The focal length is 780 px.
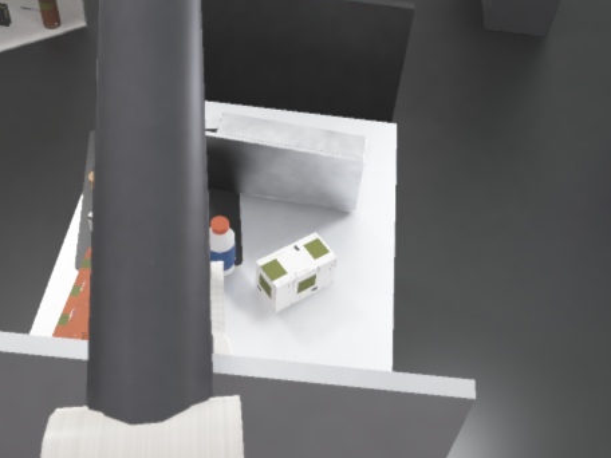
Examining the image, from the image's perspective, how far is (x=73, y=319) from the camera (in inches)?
49.92

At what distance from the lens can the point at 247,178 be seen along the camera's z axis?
1455mm

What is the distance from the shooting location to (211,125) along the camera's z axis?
1634 mm

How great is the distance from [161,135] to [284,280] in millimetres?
769

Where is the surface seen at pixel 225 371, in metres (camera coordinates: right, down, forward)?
(-0.074, 0.132, 0.731)

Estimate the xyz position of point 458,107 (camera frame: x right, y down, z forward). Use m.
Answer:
(0.569, -0.451, 2.875)

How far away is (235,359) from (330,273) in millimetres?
639

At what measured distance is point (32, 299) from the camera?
222.5cm

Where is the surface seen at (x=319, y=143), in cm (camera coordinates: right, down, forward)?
(2.9, -17.5, 160.0)

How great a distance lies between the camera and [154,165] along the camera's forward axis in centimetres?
54.0

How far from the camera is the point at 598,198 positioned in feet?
8.615

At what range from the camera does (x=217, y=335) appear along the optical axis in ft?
4.178

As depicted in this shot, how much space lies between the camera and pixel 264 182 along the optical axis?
4.780ft

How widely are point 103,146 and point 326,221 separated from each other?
0.950 m

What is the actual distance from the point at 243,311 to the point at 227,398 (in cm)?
84.3

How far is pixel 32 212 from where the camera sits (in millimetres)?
2422
